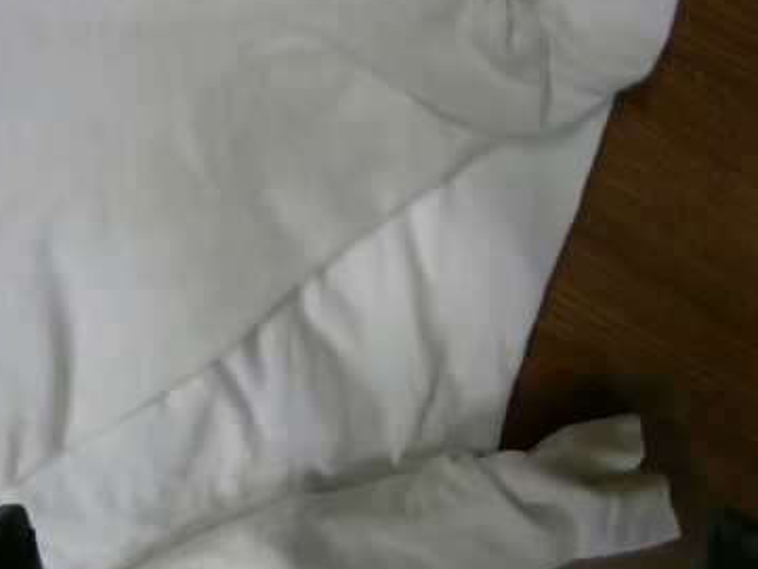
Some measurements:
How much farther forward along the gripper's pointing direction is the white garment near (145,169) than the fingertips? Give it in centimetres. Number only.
8.0
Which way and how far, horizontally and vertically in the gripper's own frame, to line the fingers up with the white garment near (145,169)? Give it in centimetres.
left by 5.1, up by 3.1
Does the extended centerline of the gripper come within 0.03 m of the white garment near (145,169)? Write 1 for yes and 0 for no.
0
